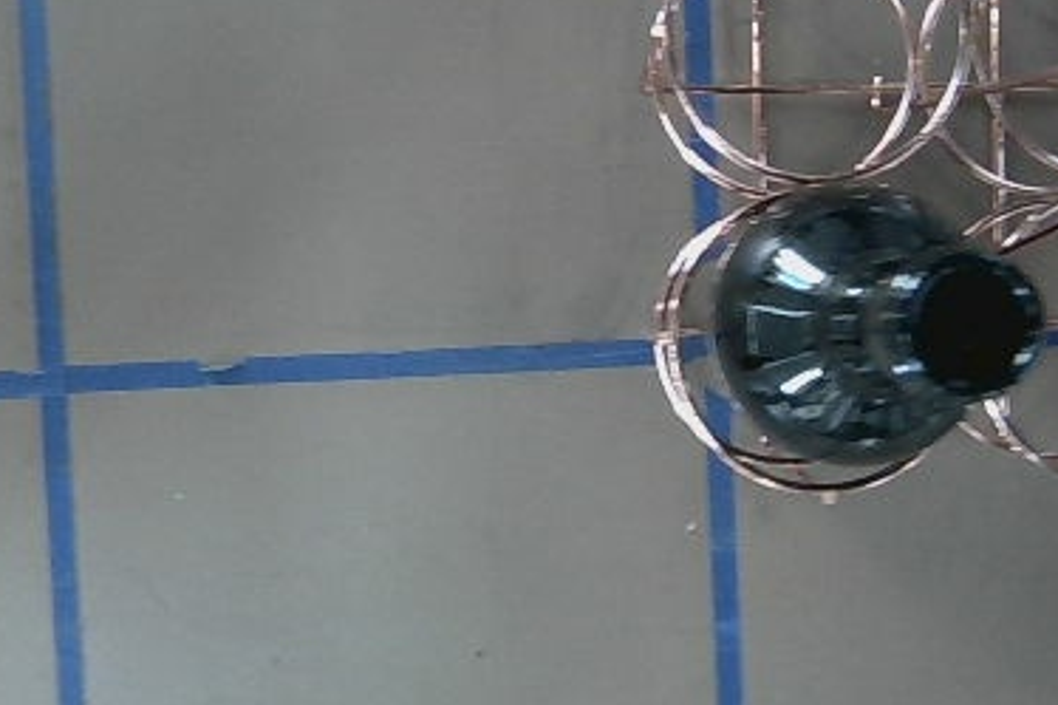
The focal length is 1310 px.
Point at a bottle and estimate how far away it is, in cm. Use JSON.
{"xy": [923, 338], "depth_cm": 22.7}
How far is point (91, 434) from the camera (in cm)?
47.9
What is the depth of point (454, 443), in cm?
48.1
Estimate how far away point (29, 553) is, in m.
0.48
